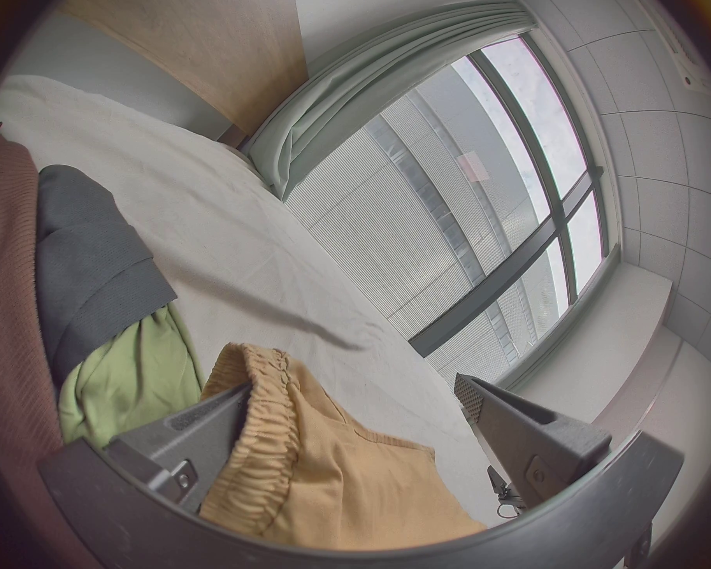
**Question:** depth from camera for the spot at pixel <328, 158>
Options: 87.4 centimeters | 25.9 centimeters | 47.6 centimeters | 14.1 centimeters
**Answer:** 87.4 centimeters

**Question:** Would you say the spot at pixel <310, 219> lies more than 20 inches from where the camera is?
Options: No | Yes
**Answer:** Yes

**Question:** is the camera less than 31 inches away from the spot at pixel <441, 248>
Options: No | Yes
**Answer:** No

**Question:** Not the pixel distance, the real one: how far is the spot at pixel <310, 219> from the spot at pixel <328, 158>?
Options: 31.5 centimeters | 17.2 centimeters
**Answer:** 31.5 centimeters

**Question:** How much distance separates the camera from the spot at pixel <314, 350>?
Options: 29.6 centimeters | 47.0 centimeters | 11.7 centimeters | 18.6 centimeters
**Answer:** 29.6 centimeters

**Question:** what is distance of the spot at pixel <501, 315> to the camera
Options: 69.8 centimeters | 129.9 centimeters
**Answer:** 129.9 centimeters

